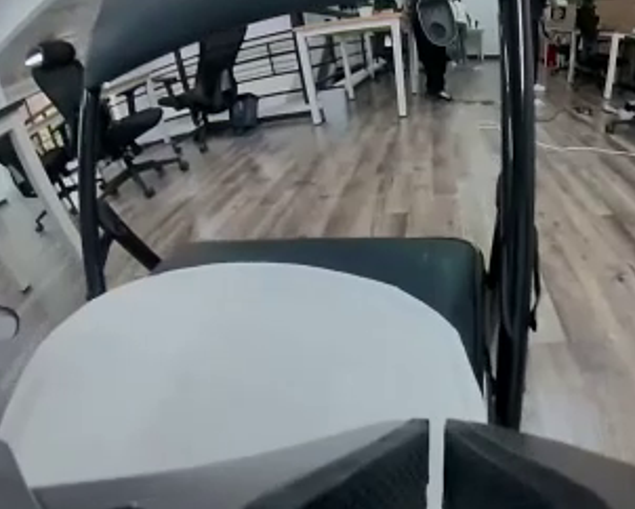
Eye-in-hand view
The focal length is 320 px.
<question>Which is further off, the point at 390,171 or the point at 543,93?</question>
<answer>The point at 543,93</answer>
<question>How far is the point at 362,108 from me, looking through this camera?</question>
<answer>2.71 m</answer>
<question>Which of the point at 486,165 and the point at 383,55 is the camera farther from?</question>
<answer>The point at 383,55</answer>
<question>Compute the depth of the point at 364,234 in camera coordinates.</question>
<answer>1.07 m</answer>
